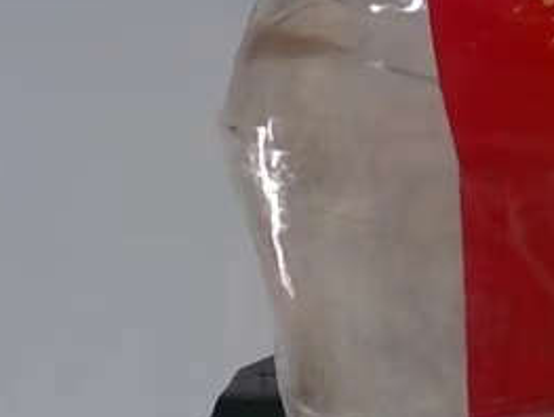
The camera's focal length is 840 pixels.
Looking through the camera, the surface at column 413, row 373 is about 6.3 cm away.
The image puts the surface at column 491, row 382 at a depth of 6.0 cm.
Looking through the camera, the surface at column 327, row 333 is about 6.7 cm away.
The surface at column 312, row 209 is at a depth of 6.5 cm.
